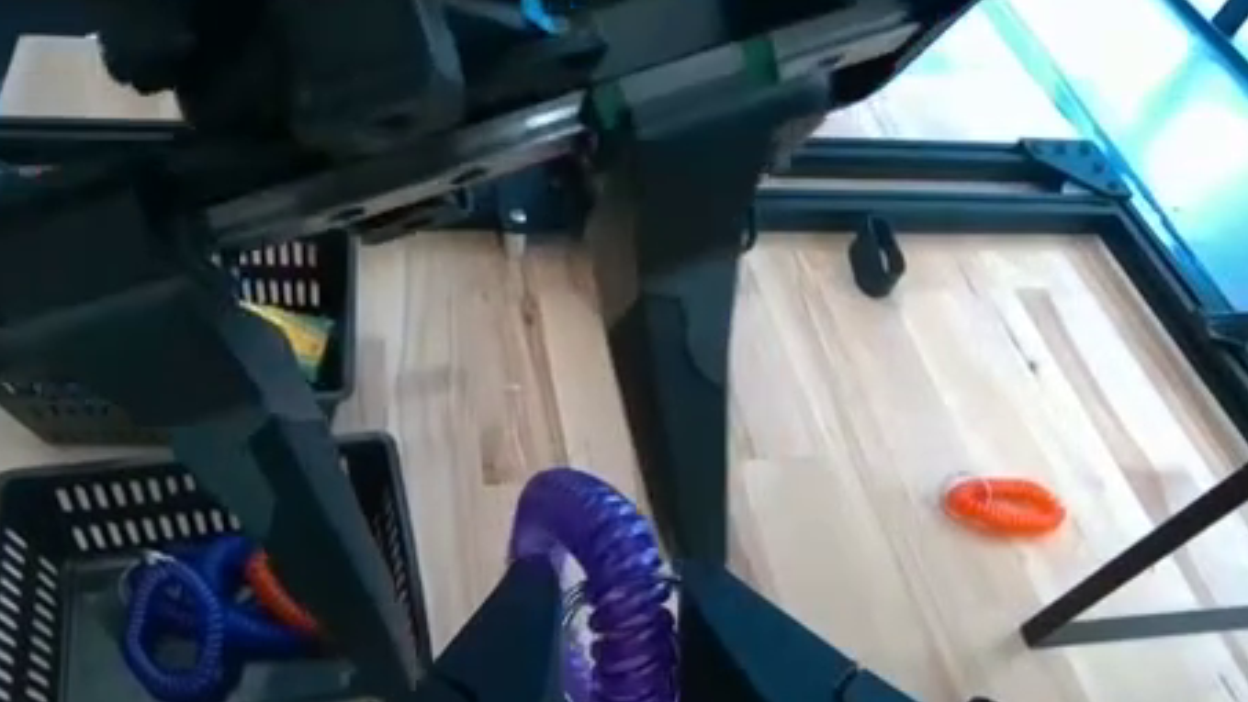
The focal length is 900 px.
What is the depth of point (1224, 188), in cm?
222.8
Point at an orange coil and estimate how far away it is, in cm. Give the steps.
Position in the image: (1006, 507)
Opposite edges: (943, 506), (1062, 506)
Apparent size = 1062 - 943 = 119 px
True size ≈ 6.5 cm
Depth = focal length × true size / apparent size = 900 × 6.5 / 119 = 49.2 cm
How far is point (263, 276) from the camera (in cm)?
46.5
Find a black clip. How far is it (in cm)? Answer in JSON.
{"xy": [877, 260], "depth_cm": 55.2}
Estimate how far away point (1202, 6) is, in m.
2.73
